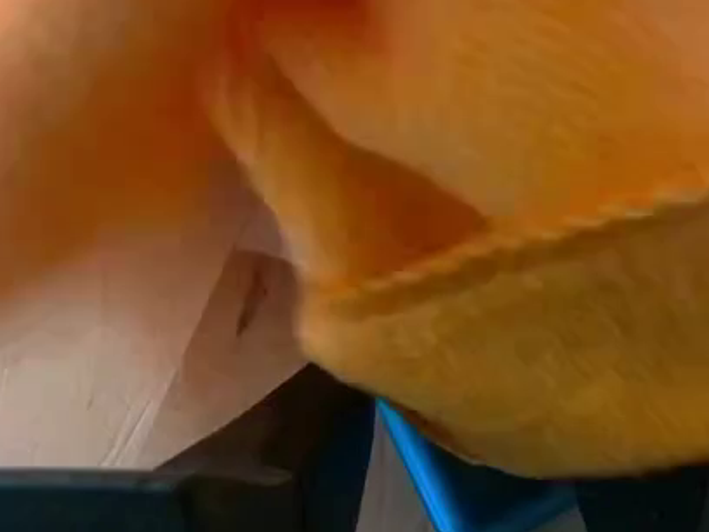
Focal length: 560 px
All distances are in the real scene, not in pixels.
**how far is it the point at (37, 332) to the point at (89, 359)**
1.2 centimeters

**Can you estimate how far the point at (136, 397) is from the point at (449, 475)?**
6.1 centimeters

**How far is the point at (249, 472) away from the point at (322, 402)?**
1.9 centimeters

